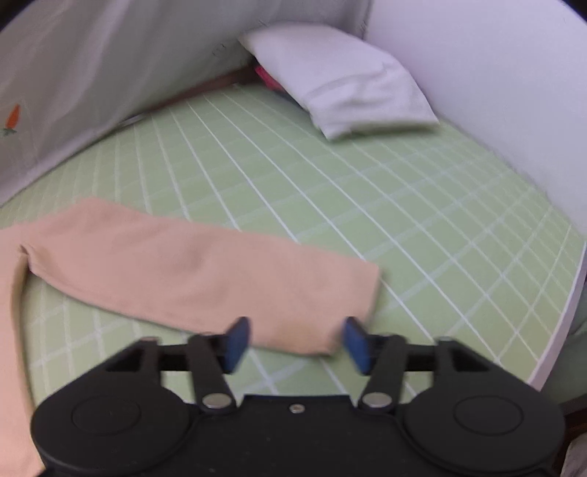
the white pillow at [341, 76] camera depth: 13.5 in
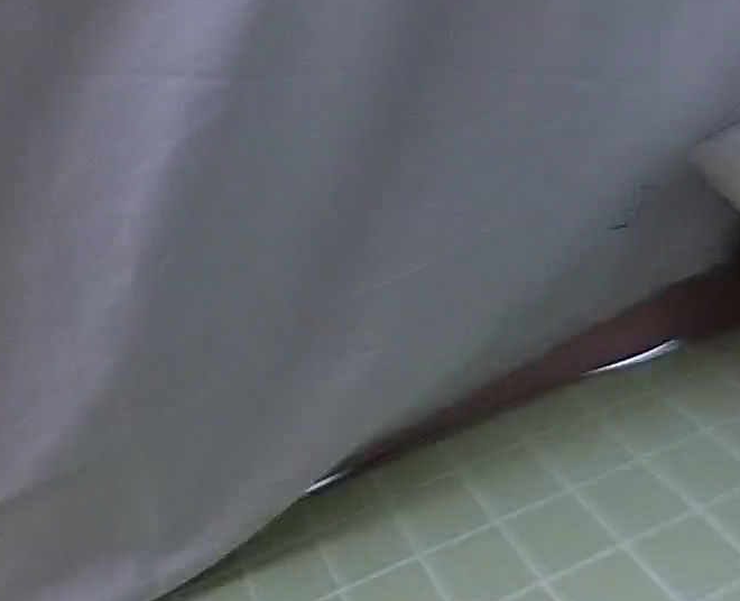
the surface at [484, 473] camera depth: 15.8 in
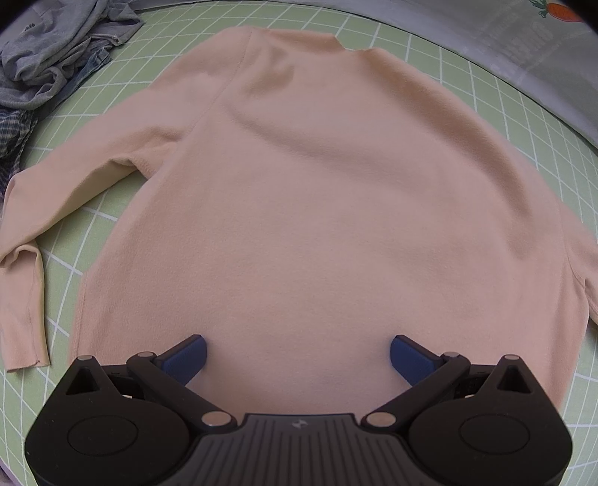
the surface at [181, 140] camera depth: 7.3 in
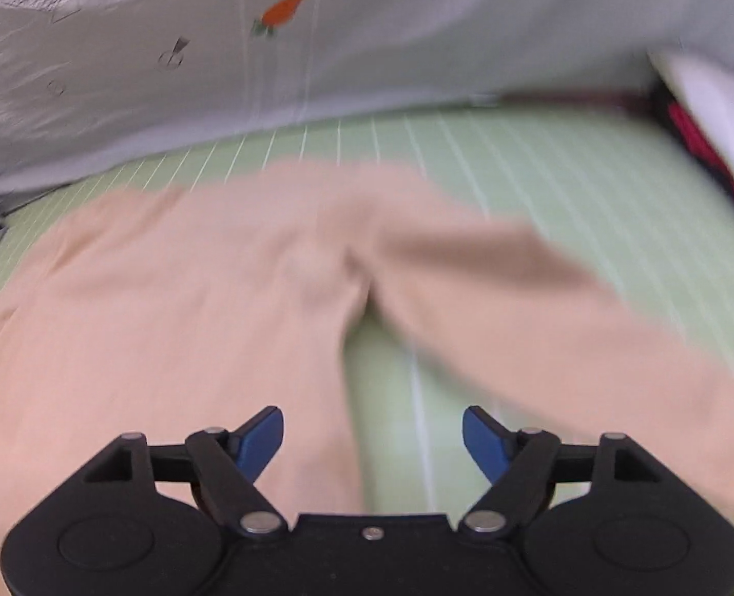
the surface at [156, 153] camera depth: 16.8 in
